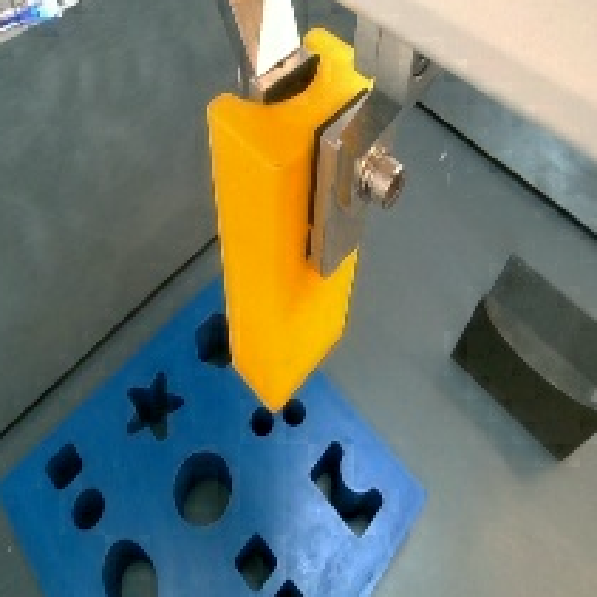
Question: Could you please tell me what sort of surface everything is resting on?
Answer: The things are resting on a plain, dark grey, flat surface.

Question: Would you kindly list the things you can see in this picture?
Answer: I can see a metal gripper, a yellow-orange block, a blue board with shaped holes, and a dark block with a curved face.

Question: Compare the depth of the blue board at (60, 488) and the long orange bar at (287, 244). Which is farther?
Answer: The blue board

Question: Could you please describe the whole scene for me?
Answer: A metal gripper is holding a long yellow-orange block with a curved notch in its top. Beneath it is a blue board with cut-out holes in various shapes, including a star and several rounded ones. A dark block with a curved face rests off to the right on a grey surface.

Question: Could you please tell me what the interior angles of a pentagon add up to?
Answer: The interior angles of a simple pentagon add up to 540 degrees.

